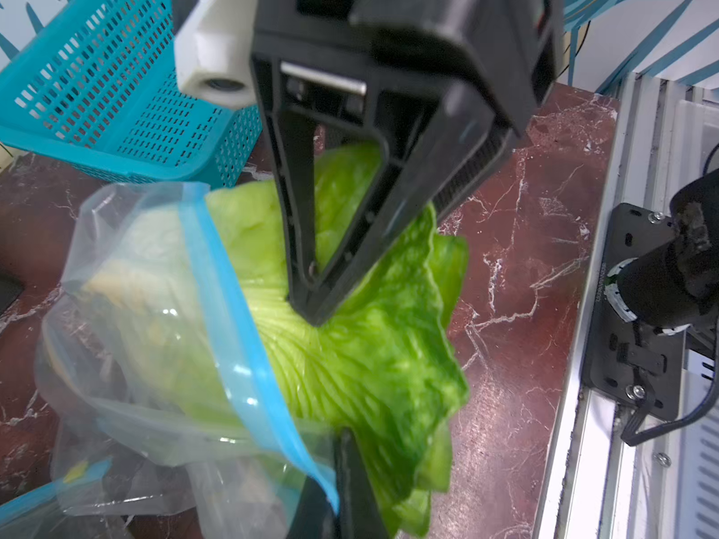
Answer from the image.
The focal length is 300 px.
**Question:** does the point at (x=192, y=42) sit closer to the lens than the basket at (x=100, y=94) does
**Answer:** yes

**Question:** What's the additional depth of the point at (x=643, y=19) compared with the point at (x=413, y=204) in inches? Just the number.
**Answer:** 12.7

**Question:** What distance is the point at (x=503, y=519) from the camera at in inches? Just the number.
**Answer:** 10.1

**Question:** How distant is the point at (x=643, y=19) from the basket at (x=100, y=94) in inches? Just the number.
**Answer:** 27.1

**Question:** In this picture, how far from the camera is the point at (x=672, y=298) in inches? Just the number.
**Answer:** 10.4

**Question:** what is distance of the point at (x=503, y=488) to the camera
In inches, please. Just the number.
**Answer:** 10.4

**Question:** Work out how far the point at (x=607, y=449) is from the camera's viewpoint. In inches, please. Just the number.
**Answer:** 10.9

